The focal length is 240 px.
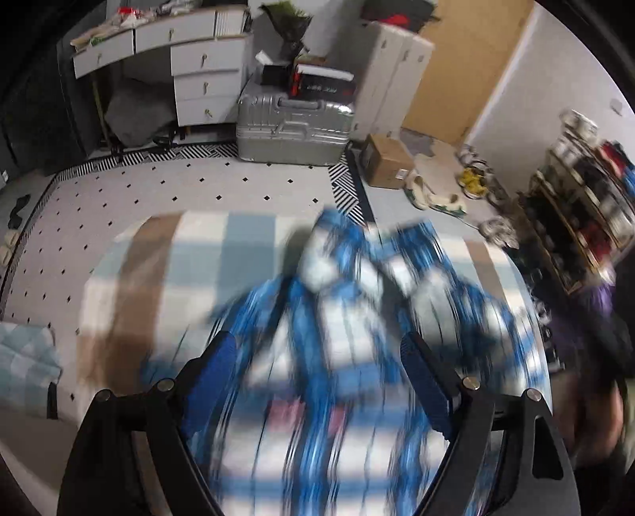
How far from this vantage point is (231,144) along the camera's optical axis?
1031mm

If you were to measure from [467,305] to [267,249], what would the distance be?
24.8cm

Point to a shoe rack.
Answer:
(587,206)

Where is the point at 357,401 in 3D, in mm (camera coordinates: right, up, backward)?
(34, -111, -187)

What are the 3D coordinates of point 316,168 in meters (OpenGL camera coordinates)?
(-0.003, 0.468, -1.035)

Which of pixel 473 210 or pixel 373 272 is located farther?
pixel 473 210

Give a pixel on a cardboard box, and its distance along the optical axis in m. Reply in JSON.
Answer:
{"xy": [387, 160], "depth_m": 0.915}

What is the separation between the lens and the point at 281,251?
29.5 cm

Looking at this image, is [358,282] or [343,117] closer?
[358,282]

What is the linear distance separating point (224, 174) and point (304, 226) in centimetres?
79.9

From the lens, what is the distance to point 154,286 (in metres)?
0.23

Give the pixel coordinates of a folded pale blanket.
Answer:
[24,357]

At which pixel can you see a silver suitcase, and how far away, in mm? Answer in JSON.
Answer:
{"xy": [293, 127], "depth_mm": 840}

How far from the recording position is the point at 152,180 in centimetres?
84.9

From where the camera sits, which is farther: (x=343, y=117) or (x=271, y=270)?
(x=343, y=117)

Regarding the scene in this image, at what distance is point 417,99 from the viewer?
1281 millimetres

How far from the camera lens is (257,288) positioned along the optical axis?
0.26 metres

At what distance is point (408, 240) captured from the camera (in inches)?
10.57

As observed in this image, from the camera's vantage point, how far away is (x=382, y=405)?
189 mm

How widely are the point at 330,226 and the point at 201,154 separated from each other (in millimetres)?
1047

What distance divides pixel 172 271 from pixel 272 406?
18.6 cm

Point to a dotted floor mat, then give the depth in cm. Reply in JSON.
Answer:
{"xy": [158, 190], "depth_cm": 82.8}
